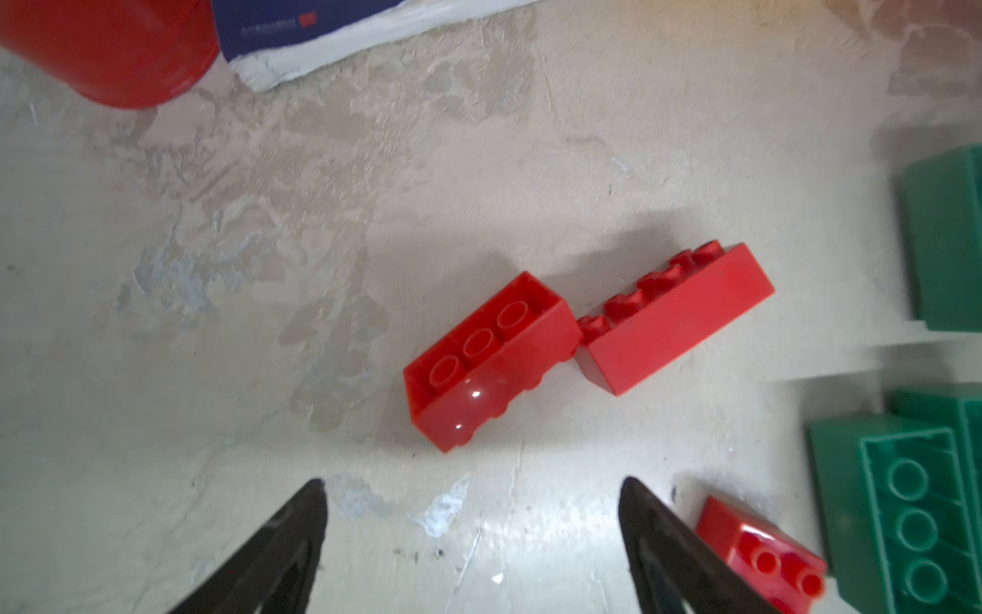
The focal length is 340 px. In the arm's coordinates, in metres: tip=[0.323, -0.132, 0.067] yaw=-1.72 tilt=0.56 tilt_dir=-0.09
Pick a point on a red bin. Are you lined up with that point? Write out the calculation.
Red bin: pixel (131, 52)
Going straight down, the gripper lands at: (473, 435)
Offset right in the image ≈ -0.137 m
Offset up in the image ≈ 0.147 m
Image right, in the arm's axes = (cos(yaw), sin(yaw)) = (cos(-1.72), sin(-1.72)) = (-0.149, -0.989)
Image up, in the arm's axes = (-sin(yaw), cos(yaw)) = (0.989, -0.149)
Move = offset right × image right + offset up × image up = -0.137 × (-0.149, -0.989) + 0.147 × (0.989, -0.149) = (0.166, 0.114) m
New position = tip + move = (0.323, -0.132) + (0.166, 0.114) = (0.489, -0.018) m
Length of the move = √(0.166² + 0.114²) = 0.201 m
Lined up (within 0.02 m)? 0.201 ≥ 0.02, so no
